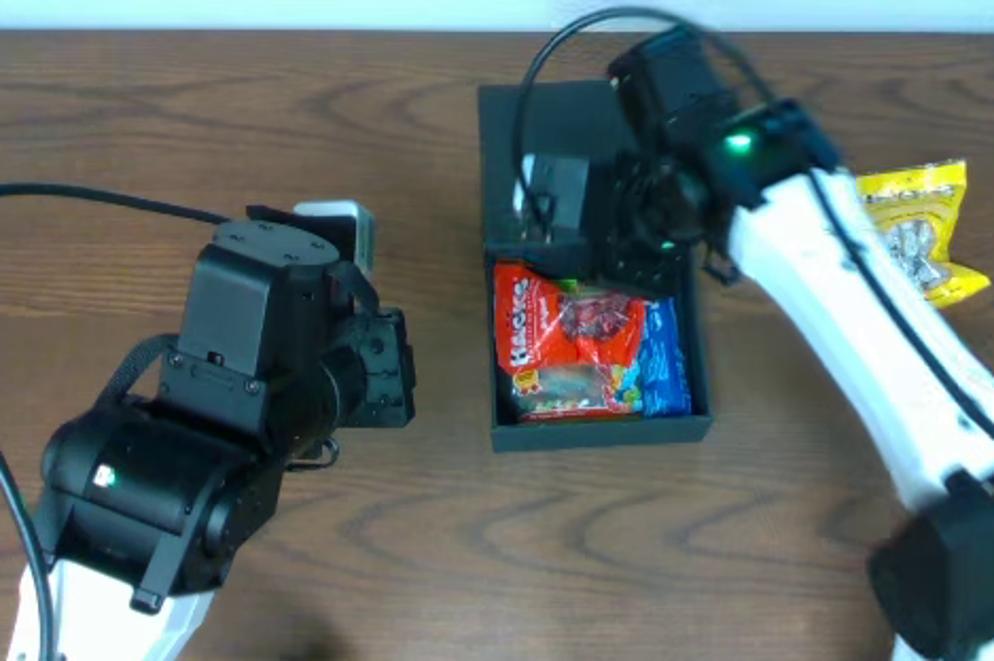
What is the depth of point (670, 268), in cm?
70.8
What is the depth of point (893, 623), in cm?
52.8
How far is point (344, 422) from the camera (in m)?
0.570
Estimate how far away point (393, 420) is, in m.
0.561
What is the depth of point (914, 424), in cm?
46.0
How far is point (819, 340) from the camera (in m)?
0.517
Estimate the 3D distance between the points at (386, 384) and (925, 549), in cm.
29.8
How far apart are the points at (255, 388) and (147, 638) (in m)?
0.113
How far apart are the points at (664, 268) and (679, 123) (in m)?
0.143
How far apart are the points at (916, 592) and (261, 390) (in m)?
0.331
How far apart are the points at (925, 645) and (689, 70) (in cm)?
35.2
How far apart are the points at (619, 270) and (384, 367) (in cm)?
21.3
